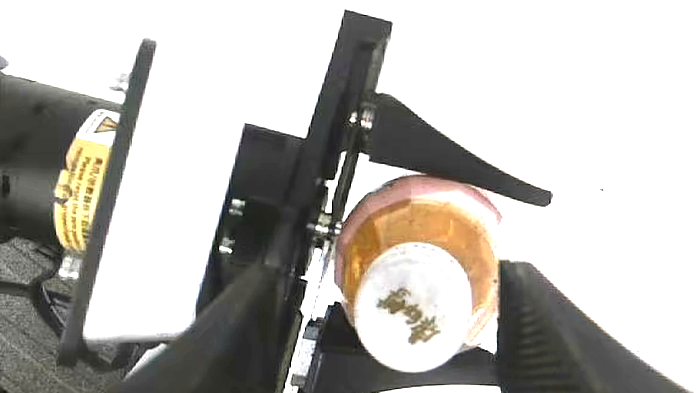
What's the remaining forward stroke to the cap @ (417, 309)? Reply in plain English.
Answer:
Looking down the gripper's axis, the fingertips are behind the cap @ (417, 309) by 24 mm.
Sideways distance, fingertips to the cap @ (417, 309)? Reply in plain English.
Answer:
The arm's lateral step to align the jaws with the cap @ (417, 309) is 7 mm right.
